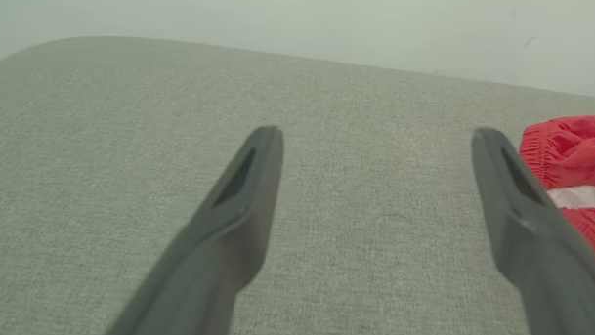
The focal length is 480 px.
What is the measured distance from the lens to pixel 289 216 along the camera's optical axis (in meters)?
0.28

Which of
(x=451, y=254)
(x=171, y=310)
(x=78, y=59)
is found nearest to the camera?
(x=171, y=310)

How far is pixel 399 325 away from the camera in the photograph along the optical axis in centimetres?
22.9

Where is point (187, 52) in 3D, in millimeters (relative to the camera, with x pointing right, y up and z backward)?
(-109, 116, -480)

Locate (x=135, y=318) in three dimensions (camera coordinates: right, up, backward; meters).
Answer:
(-0.022, -0.021, -0.069)

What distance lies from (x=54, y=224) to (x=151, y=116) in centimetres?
11.6

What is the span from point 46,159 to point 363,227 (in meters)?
0.21

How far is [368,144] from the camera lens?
0.34 metres

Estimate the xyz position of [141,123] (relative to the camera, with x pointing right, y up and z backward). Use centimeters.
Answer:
(-11.3, 3.3, -35.8)

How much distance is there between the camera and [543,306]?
0.235ft

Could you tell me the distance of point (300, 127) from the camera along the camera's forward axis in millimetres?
358

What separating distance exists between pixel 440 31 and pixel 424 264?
46.4cm

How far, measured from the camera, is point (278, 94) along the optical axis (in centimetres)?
40.1

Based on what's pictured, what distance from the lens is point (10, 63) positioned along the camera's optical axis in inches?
17.74

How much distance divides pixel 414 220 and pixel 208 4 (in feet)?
1.62

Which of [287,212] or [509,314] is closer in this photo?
[509,314]

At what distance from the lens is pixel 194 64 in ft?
1.47

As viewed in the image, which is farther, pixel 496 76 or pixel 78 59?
pixel 496 76

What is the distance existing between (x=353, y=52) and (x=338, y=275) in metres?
0.47

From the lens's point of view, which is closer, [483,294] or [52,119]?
[483,294]

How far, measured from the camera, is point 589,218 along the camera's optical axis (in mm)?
227

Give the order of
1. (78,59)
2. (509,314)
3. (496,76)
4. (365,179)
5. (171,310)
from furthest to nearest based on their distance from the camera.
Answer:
1. (496,76)
2. (78,59)
3. (365,179)
4. (509,314)
5. (171,310)

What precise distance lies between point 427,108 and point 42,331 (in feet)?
1.00
